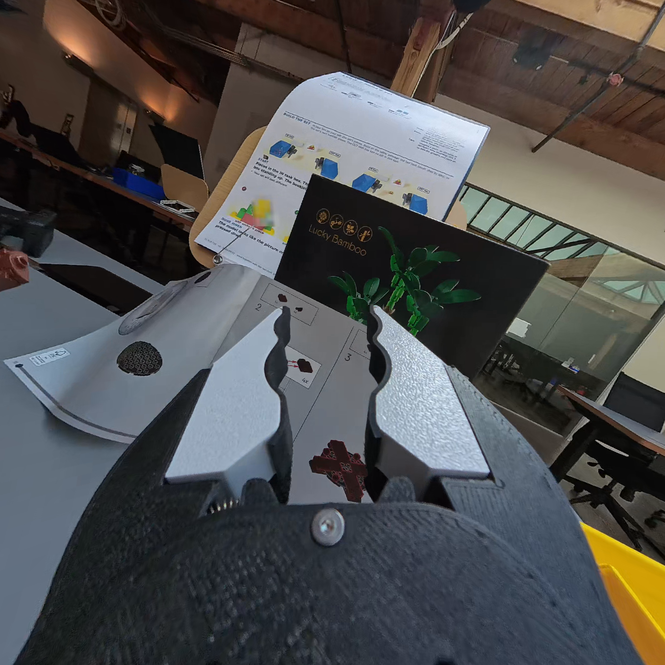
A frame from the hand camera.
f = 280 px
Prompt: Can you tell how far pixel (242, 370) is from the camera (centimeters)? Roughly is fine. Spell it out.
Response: nine centimetres

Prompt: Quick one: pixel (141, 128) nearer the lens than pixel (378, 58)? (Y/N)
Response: N

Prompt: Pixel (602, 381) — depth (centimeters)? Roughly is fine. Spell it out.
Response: three hundred sixty-seven centimetres

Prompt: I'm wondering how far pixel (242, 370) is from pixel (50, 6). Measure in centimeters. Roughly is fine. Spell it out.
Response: seven hundred twenty-nine centimetres

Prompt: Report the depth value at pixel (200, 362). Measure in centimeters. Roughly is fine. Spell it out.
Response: twenty-five centimetres

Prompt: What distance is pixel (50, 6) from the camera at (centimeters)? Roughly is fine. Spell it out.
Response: three hundred ninety-nine centimetres

